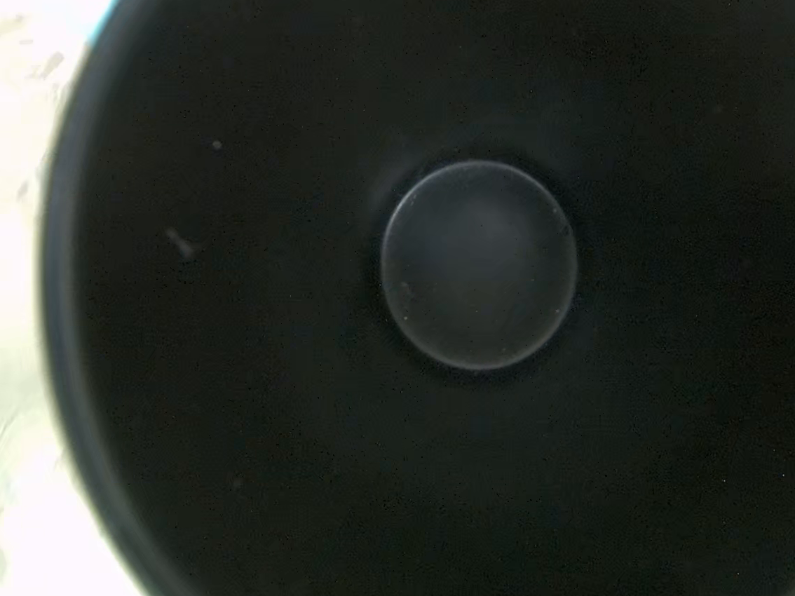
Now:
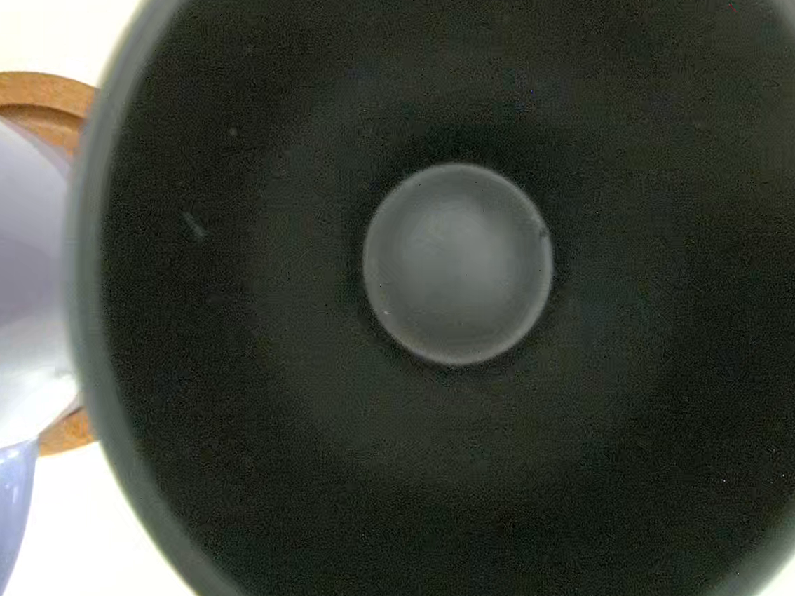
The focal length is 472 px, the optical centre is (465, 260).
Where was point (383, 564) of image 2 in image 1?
on the gripper
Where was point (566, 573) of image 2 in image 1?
on the gripper
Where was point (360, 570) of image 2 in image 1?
on the gripper
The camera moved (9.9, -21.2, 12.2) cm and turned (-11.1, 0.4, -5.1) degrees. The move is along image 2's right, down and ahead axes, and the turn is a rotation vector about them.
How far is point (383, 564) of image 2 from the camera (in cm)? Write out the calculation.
Same point in image 1: it moves with the camera, so can't triangulate
Depth ≈ 6.5 cm
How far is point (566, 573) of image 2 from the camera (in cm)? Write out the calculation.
Same point in image 1: it moves with the camera, so can't triangulate
Depth ≈ 6.4 cm
